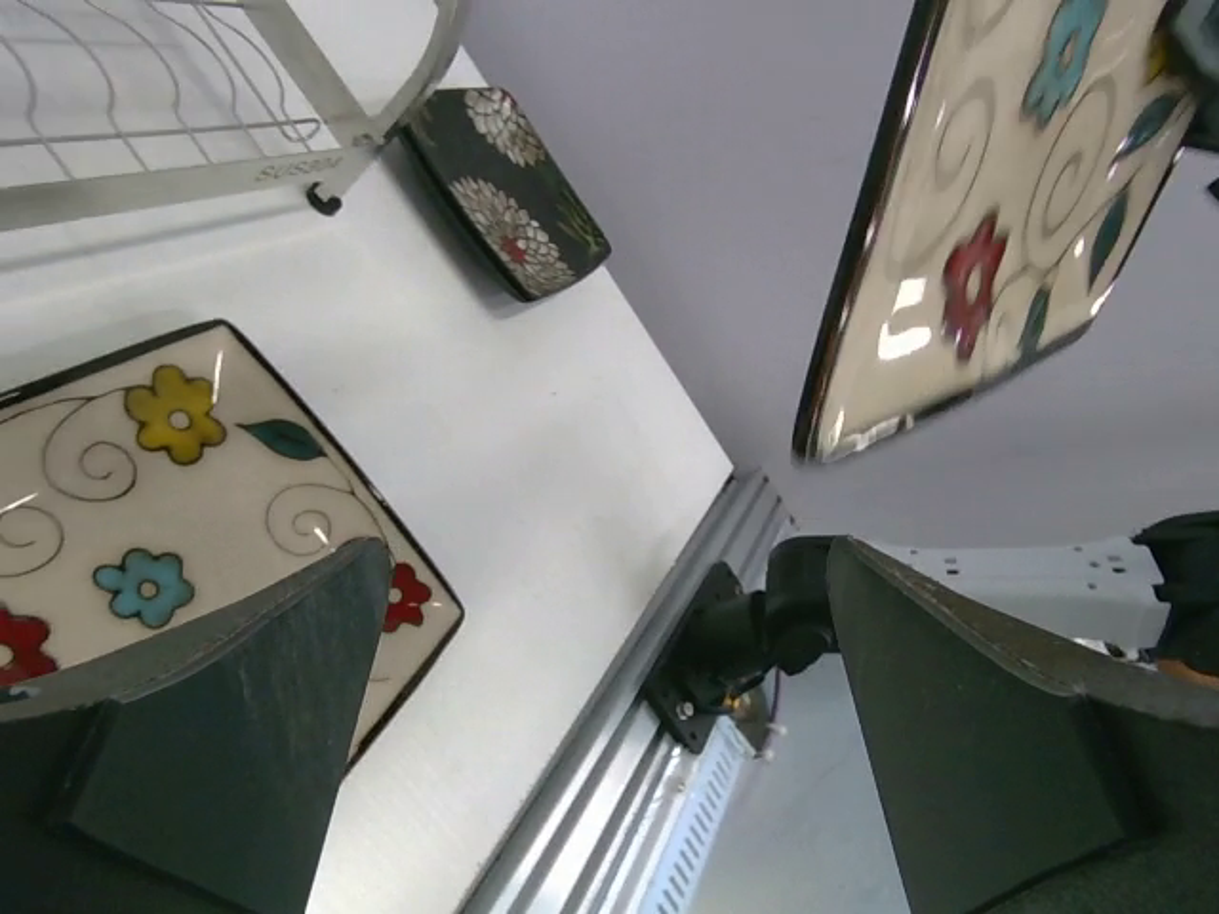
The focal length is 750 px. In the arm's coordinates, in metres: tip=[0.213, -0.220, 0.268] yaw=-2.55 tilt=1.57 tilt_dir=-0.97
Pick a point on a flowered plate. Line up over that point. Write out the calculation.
Flowered plate: pixel (1035, 124)
Spot straight below the gripper: (120, 803)
Gap right in the image ≈ 0.039 m
Gap up in the image ≈ 0.096 m
Image right, in the arm's axes = (cos(yaw), sin(yaw)) = (cos(-2.55), sin(-2.55)) = (-0.830, -0.558)
Image up, in the arm's axes = (-sin(yaw), cos(yaw)) = (0.558, -0.830)
Move = gap right * image right + gap up * image up = 0.039 * (-0.830, -0.558) + 0.096 * (0.558, -0.830) = (0.021, -0.101) m
New position = tip + move = (0.213, -0.220) + (0.021, -0.101) = (0.234, -0.321) m
Distance to move = sqrt(0.021^2 + (-0.101)^2) = 0.103 m
Already lined up (within 0.02 m)? 0.103 >= 0.02, so no
